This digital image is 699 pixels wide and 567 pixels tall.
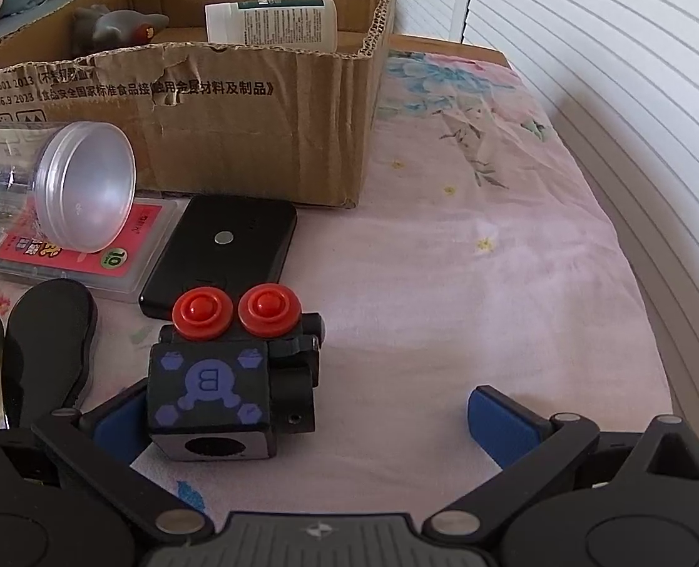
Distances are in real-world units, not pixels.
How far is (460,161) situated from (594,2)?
0.304 metres

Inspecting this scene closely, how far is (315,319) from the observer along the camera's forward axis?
5.79 inches

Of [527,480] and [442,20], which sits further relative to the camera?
[442,20]

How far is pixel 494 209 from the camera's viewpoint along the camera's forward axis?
0.735ft

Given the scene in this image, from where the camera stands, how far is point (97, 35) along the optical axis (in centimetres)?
26.3

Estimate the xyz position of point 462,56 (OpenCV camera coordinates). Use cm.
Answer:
(10.5, -20.5, 38.1)

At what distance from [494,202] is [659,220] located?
22.0cm

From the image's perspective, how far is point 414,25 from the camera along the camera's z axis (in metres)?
1.027

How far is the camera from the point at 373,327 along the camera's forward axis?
17.4 cm

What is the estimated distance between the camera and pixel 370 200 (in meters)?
0.222

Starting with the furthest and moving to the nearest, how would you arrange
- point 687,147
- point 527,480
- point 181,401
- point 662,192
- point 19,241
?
point 662,192, point 687,147, point 19,241, point 181,401, point 527,480

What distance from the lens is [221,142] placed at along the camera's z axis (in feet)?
0.615

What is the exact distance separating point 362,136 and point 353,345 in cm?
8.2

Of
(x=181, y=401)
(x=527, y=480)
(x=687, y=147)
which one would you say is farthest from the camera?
(x=687, y=147)

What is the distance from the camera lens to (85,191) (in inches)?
6.06

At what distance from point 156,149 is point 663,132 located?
37.8 centimetres

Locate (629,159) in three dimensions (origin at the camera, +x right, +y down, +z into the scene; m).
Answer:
(0.258, -0.112, 0.364)

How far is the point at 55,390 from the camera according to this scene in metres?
0.129

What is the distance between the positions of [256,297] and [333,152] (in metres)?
0.076

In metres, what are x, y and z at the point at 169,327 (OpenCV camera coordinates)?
(-0.057, 0.014, 0.141)

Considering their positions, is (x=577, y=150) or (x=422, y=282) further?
(x=577, y=150)

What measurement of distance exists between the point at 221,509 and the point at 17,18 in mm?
1218

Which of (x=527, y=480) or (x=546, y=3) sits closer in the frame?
(x=527, y=480)
